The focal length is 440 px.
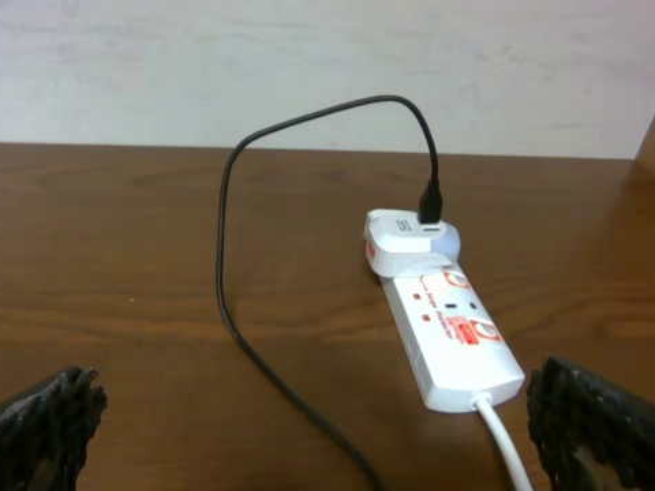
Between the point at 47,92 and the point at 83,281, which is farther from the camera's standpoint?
the point at 47,92

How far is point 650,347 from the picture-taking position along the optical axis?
341 millimetres

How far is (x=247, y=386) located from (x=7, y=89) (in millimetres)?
500

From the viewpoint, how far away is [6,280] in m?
0.338

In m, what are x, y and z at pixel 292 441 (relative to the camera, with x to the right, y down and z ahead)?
(-0.020, 0.110, 0.249)

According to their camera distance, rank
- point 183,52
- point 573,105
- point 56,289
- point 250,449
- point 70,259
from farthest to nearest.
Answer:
1. point 573,105
2. point 183,52
3. point 70,259
4. point 56,289
5. point 250,449

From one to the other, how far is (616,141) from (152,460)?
70.1 centimetres

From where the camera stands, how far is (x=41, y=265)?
35.5cm

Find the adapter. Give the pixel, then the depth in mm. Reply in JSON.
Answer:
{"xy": [407, 243], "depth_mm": 342}

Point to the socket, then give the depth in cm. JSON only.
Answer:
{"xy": [452, 328], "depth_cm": 30.5}

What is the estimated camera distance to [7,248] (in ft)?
1.217

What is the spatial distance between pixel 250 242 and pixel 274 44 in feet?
0.865

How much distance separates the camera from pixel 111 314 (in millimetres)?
316

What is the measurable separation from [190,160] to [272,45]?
0.559 ft

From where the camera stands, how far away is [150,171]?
1.678 ft

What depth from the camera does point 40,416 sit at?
7.1 centimetres

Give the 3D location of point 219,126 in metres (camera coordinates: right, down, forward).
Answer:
(-0.141, -0.155, 0.567)

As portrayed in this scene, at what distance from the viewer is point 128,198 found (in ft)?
1.497

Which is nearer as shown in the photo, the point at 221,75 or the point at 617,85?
the point at 221,75
